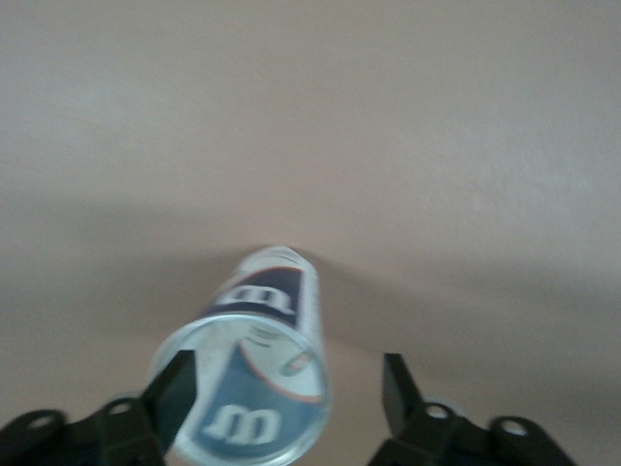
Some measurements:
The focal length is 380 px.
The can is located 1.5 inches from the end effector's fingertips.
